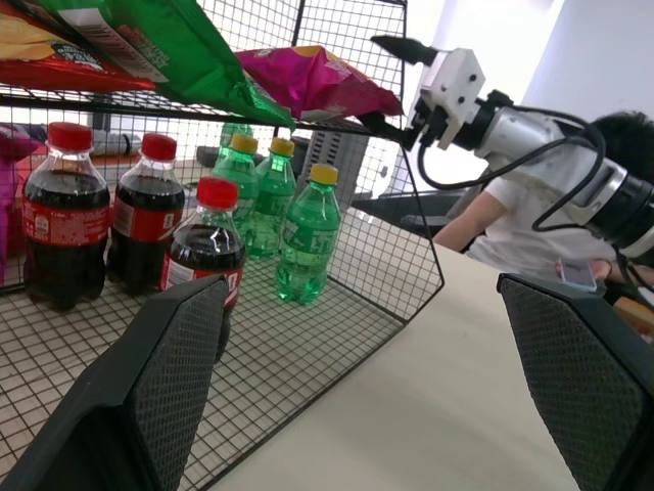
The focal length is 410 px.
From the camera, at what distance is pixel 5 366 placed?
11.02 inches

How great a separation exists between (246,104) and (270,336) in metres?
0.239

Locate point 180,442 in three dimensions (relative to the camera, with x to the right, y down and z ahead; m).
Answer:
(-0.026, 0.036, 0.072)

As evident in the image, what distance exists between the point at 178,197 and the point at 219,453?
0.219 meters

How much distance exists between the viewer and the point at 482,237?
1159 millimetres

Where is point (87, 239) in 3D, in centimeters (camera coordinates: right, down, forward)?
(-19.2, -0.6, 32.0)

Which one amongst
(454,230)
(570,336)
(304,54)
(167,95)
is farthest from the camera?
(454,230)

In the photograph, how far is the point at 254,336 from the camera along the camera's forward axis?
0.387 meters

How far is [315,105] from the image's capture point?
0.315 metres

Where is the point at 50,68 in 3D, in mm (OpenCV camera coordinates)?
(-97, -64, 139)

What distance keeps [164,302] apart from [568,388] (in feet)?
0.260

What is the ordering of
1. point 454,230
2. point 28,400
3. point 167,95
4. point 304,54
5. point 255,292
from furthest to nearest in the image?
point 454,230, point 255,292, point 304,54, point 28,400, point 167,95

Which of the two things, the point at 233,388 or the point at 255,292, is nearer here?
the point at 233,388

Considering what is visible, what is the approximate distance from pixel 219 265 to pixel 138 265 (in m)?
0.126

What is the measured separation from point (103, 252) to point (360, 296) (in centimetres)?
29.5

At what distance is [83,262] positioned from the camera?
0.327m

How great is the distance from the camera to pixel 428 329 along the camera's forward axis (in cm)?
48.5

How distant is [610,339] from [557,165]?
12.77 inches

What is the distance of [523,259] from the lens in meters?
1.070

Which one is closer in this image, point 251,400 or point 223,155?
point 251,400

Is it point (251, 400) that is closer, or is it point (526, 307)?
point (526, 307)

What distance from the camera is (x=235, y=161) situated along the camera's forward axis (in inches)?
17.36

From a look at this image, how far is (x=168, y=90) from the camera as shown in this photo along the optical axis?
199 mm
